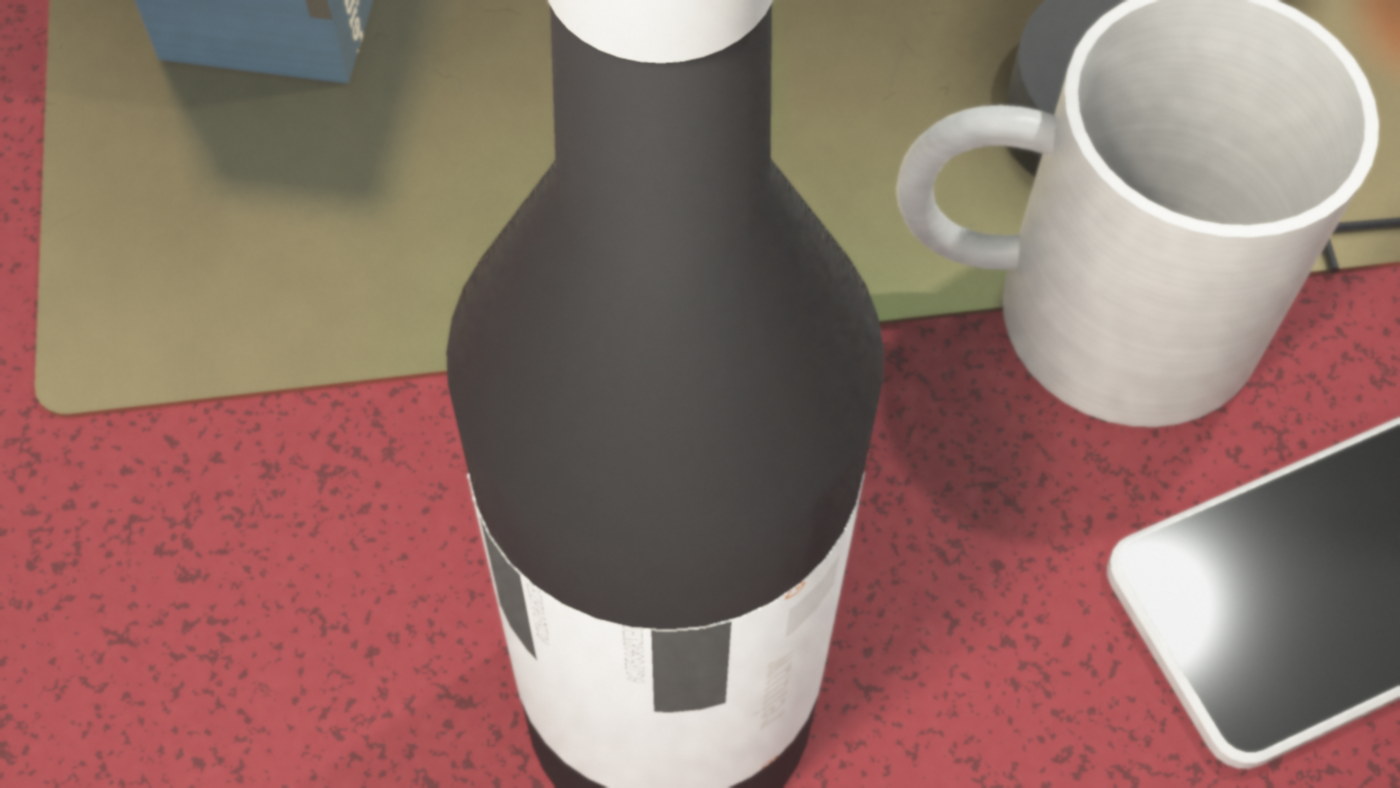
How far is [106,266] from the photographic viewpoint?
1.770 feet

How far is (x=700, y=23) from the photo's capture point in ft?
0.718

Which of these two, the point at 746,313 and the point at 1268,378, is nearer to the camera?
the point at 746,313

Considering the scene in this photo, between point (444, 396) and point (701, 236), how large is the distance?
275 millimetres

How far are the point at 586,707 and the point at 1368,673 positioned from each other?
22.1 cm

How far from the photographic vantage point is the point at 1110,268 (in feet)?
1.510

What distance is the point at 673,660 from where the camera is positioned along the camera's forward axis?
345 millimetres

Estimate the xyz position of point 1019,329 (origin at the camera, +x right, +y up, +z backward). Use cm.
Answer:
(9.1, 1.8, -52.1)

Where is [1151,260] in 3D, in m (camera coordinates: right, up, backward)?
(0.111, 0.033, -0.448)

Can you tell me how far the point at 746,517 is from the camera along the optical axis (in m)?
0.298

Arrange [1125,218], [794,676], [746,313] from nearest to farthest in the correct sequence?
[746,313]
[794,676]
[1125,218]

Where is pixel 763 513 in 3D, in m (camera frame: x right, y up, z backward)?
(0.010, -0.020, -0.299)

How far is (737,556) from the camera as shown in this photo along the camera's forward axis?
12.07 inches

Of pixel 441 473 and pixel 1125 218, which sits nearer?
pixel 1125 218

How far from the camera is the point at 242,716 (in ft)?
1.568

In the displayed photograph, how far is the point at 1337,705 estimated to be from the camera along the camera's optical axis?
47.4 cm

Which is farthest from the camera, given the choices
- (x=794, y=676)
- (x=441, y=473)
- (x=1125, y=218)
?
(x=441, y=473)

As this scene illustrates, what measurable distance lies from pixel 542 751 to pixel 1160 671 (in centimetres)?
16.6

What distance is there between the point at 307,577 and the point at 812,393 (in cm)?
24.4

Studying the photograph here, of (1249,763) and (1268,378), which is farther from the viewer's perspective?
(1268,378)

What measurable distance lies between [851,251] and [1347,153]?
0.146 meters

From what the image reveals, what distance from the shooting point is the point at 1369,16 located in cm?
58.9

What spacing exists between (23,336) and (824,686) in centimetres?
25.2
